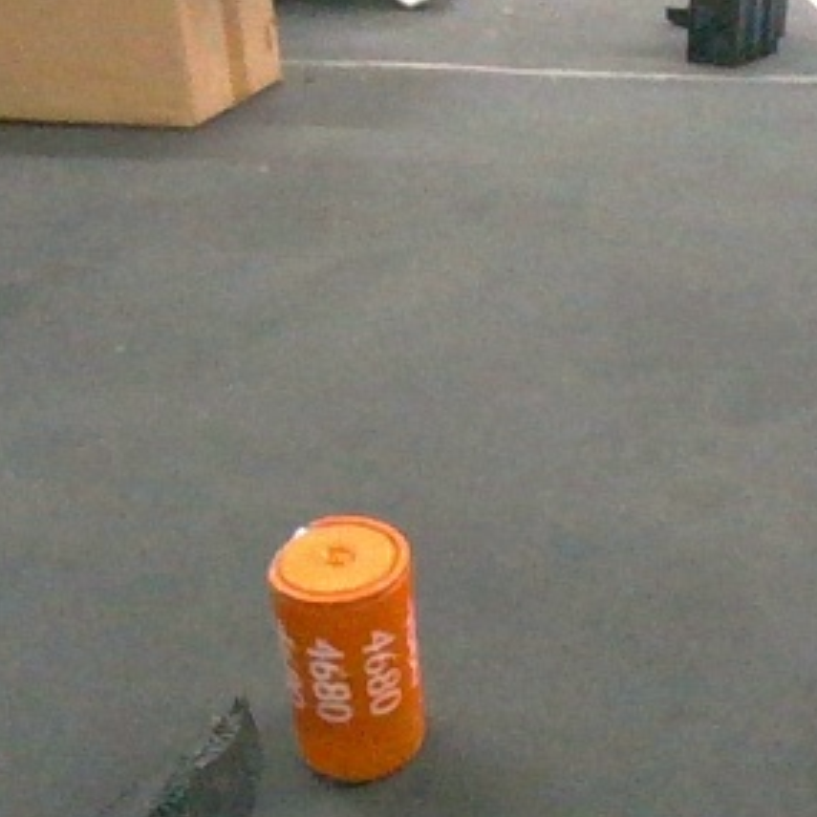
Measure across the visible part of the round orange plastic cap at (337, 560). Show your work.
True span ≈ 4.1 cm
Endpoints: (276, 560), (405, 560)
Span in the image = 405 - 276 = 129 px
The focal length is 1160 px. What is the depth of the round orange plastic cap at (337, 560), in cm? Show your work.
Depth = focal length · true span / span in the image = 1160 · 4.1 / 129 = 36.9 cm
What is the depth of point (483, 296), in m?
0.80
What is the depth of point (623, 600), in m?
0.49
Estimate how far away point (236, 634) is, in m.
0.46
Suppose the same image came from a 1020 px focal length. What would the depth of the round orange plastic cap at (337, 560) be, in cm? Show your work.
Depth = focal length · true span / span in the image = 1020 · 4.1 / 129 = 32.4 cm
